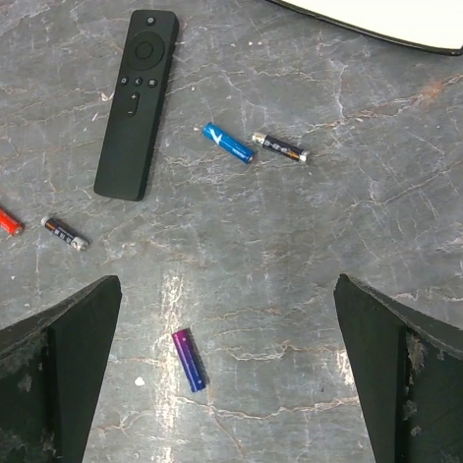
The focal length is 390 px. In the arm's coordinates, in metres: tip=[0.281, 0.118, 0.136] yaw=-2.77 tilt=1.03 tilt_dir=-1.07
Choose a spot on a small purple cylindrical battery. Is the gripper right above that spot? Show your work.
Small purple cylindrical battery: pixel (186, 349)
Where the gripper would land: (264, 285)
Error right in the picture ≈ -0.055 m
Error up in the picture ≈ -0.043 m
Picture right, in the arm's axes = (cos(yaw), sin(yaw)) = (cos(-2.77), sin(-2.77)) = (-0.932, -0.363)
Picture up, in the arm's axes = (-sin(yaw), cos(yaw)) = (0.363, -0.932)
Move = error right × picture right + error up × picture up = -0.055 × (-0.932, -0.363) + (-0.043) × (0.363, -0.932) = (0.036, 0.060) m
Target = tip + move = (0.281, 0.118) + (0.036, 0.060) = (0.317, 0.178) m
Distance to move = √(0.036² + 0.060²) = 0.070 m
Lined up (within 0.02 m)? 0.070 ≥ 0.02, so no
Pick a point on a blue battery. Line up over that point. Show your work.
Blue battery: pixel (211, 132)
Where the gripper would land: (264, 285)
Error right in the picture ≈ -0.034 m
Error up in the picture ≈ 0.112 m
Picture right, in the arm's axes = (cos(yaw), sin(yaw)) = (cos(-2.77), sin(-2.77)) = (-0.932, -0.363)
Picture up, in the arm's axes = (-sin(yaw), cos(yaw)) = (0.363, -0.932)
Move = error right × picture right + error up × picture up = -0.034 × (-0.932, -0.363) + 0.112 × (0.363, -0.932) = (0.072, -0.092) m
Target = tip + move = (0.281, 0.118) + (0.072, -0.092) = (0.353, 0.026) m
Distance to move = √(0.072² + (-0.092)²) = 0.117 m
Already lined up (within 0.02 m)? 0.117 ≥ 0.02, so no
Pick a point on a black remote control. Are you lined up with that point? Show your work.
Black remote control: pixel (152, 29)
Where the gripper would land: (264, 285)
Error right in the picture ≈ -0.079 m
Error up in the picture ≈ 0.198 m
Picture right, in the arm's axes = (cos(yaw), sin(yaw)) = (cos(-2.77), sin(-2.77)) = (-0.932, -0.363)
Picture up, in the arm's axes = (-sin(yaw), cos(yaw)) = (0.363, -0.932)
Move = error right × picture right + error up × picture up = -0.079 × (-0.932, -0.363) + 0.198 × (0.363, -0.932) = (0.146, -0.156) m
Target = tip + move = (0.281, 0.118) + (0.146, -0.156) = (0.427, -0.038) m
Distance to move = √(0.146² + (-0.156)²) = 0.214 m
Lined up (within 0.02 m)? 0.214 ≥ 0.02, so no
